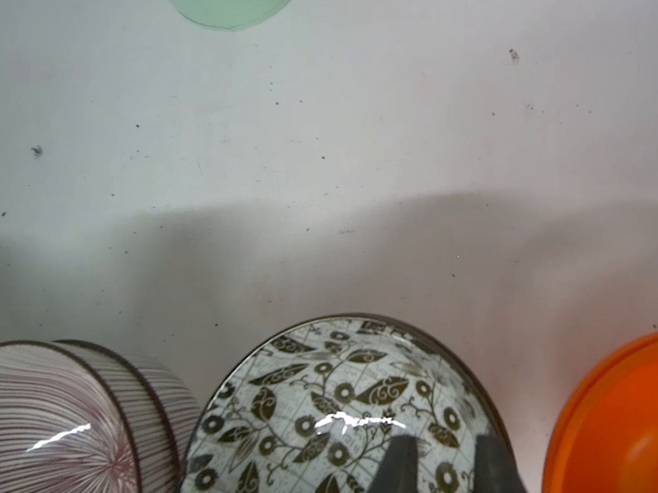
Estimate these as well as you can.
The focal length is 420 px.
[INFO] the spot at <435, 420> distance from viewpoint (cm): 17.1
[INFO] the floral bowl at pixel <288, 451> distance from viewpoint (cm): 19.2
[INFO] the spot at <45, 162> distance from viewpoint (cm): 30.9
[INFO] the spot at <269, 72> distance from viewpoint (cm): 25.8
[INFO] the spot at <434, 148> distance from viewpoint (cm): 21.5
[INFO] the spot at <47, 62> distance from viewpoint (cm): 32.1
